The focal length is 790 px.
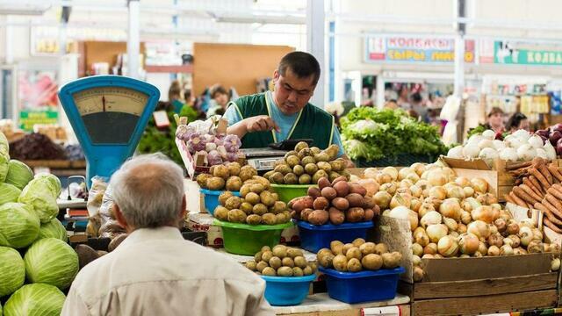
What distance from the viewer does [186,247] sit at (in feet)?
6.62

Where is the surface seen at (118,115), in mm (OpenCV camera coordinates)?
(-806, -212, 3930)

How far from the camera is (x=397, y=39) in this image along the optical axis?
17.6 m

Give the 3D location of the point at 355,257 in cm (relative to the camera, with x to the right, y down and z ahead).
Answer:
(31, 41, 325)

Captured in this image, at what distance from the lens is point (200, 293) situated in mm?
1973

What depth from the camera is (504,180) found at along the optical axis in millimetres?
4379

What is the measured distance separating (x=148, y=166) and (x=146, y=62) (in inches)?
410

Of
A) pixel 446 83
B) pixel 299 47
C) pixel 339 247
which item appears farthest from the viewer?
pixel 446 83

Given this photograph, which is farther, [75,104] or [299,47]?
[299,47]

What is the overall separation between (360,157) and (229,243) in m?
3.52

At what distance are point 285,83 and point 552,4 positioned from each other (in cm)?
1632

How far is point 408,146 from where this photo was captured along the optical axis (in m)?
7.04

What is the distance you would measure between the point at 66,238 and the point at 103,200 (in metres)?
0.25

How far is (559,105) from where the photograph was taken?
1662cm

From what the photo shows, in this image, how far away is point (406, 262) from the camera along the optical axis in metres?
3.47

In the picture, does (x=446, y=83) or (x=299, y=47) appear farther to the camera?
(x=446, y=83)

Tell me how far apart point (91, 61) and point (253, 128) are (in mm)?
7781

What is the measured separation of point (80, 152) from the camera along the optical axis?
9.42 m

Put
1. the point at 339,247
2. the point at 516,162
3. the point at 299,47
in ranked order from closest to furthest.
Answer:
1. the point at 339,247
2. the point at 516,162
3. the point at 299,47

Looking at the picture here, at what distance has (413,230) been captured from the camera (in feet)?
12.2

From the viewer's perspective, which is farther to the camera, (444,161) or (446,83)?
(446,83)

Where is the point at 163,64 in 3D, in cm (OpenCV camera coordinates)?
(-179, -143, 1205)

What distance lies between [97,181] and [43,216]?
56 cm
